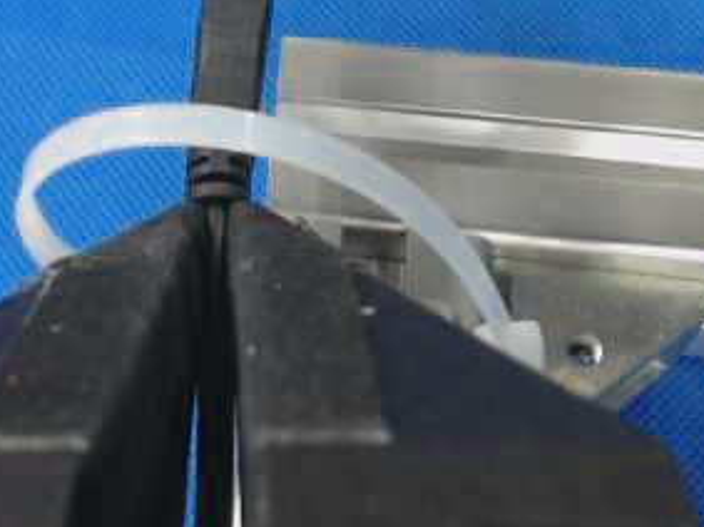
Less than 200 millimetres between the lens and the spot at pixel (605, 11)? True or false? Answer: False
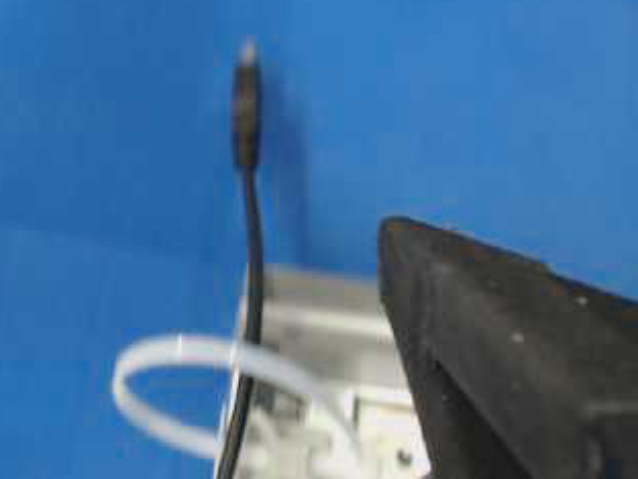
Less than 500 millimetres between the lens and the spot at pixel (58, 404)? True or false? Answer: True
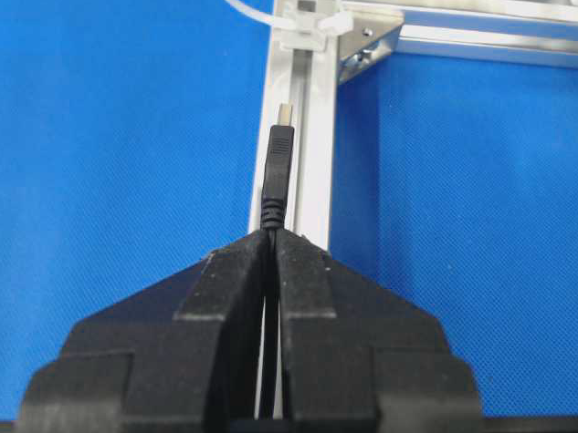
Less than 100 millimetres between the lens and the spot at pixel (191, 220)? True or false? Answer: False
